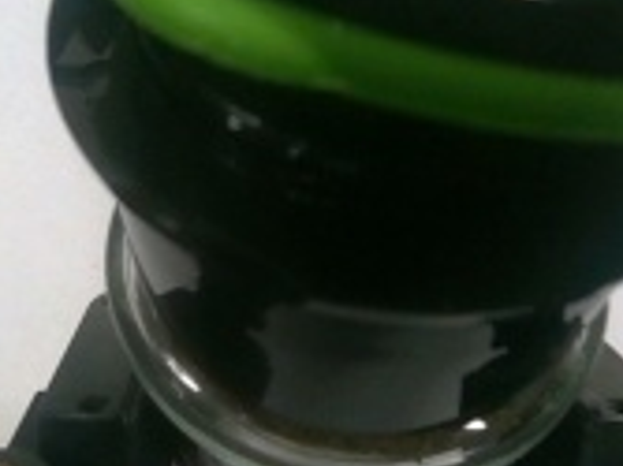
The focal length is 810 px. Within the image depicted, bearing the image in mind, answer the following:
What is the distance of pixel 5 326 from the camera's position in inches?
7.62

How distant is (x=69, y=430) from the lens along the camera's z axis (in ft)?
0.221

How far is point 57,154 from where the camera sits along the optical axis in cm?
22.8

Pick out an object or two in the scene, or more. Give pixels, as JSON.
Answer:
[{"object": "green ring", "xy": [430, 57]}]

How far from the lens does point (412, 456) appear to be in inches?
2.55
